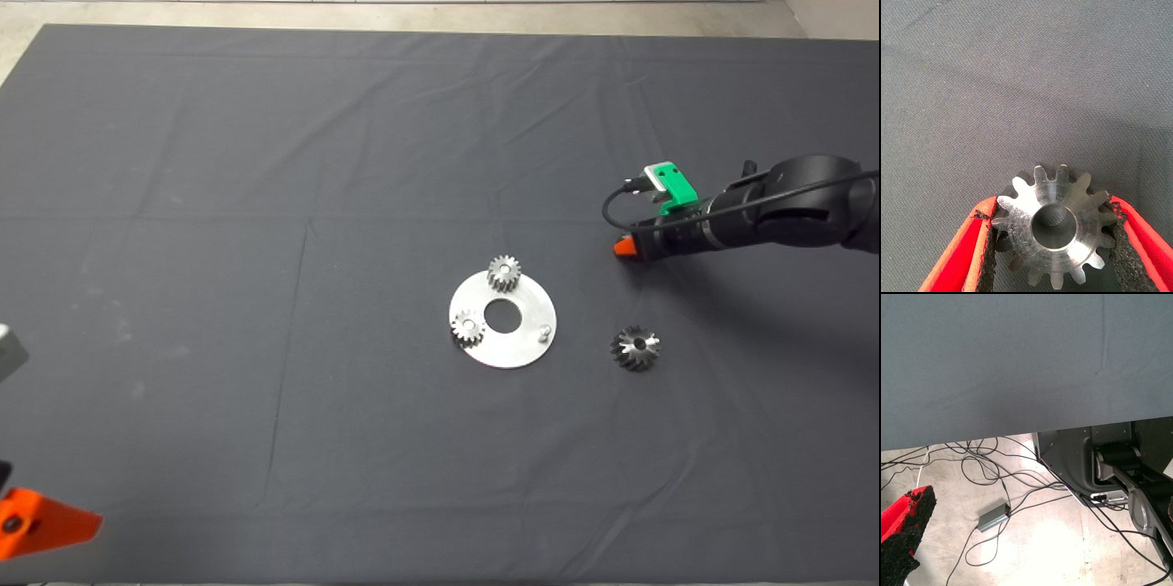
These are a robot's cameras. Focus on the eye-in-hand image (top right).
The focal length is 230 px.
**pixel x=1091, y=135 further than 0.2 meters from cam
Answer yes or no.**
No.

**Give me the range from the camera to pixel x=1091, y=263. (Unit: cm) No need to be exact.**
8 centimeters.

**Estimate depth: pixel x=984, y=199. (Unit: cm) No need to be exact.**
11 centimeters.

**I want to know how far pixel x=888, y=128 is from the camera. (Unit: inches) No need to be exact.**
4 inches.

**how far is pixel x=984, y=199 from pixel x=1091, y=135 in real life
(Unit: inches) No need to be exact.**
2 inches.

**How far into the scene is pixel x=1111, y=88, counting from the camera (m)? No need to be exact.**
0.11 meters.

